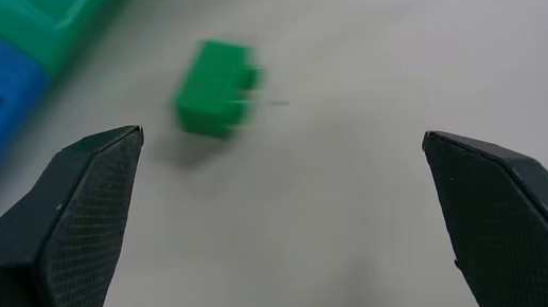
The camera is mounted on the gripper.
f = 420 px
open gripper how much for the block at (215, 87), in mm? Just the number.

25

Longest visible extent of the block at (215, 87), in mm? Just the number.

36

What's the camera's distance to the block at (215, 87), in mm? Just the number.

143

